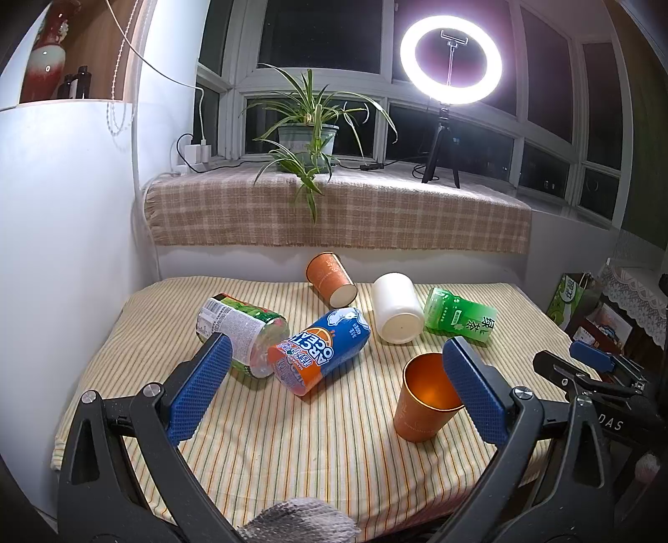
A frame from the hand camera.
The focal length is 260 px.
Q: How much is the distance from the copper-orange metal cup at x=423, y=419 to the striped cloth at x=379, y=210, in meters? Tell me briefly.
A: I'd say 0.386m.
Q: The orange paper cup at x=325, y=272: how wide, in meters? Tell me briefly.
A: 0.058m or so.
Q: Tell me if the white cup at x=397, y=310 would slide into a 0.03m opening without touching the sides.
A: No.
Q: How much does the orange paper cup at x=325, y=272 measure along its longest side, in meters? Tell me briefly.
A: I make the orange paper cup at x=325, y=272 about 0.100m.
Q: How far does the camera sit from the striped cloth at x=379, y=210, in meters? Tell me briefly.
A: The camera is 0.488m from the striped cloth at x=379, y=210.
